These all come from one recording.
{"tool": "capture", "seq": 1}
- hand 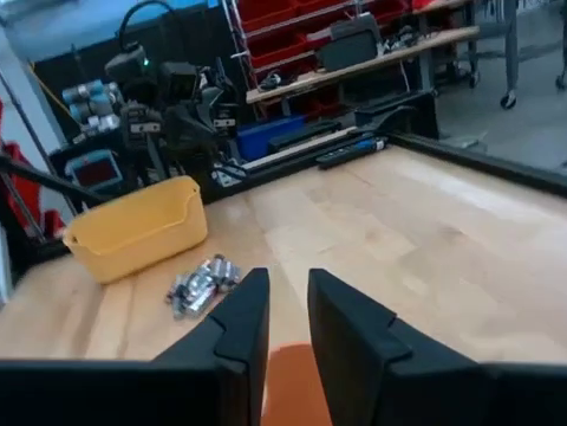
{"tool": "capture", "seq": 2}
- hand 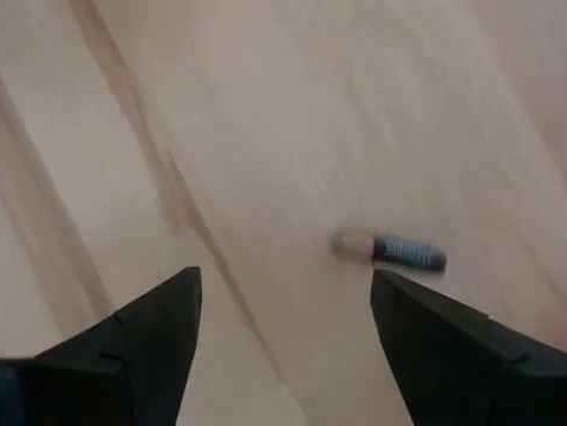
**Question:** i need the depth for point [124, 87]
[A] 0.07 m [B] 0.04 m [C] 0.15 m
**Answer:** C

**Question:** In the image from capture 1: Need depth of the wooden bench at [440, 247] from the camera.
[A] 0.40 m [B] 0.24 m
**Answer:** A

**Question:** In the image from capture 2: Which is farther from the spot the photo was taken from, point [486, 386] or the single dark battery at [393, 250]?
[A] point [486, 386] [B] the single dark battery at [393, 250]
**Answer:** B

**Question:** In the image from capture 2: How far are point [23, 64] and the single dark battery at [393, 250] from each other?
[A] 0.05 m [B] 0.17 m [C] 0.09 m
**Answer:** B

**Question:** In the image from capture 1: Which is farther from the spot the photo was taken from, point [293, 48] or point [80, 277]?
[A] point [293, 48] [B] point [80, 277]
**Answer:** A

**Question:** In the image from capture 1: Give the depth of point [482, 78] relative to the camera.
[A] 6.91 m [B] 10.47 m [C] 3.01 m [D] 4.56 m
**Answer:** D

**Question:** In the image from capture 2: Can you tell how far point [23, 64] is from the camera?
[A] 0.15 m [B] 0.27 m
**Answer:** A

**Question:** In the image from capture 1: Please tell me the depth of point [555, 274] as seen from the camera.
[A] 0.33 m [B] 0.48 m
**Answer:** A

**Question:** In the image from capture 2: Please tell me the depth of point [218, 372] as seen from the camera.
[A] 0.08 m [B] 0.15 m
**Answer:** B

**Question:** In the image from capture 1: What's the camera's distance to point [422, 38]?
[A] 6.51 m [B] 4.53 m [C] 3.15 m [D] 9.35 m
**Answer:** C

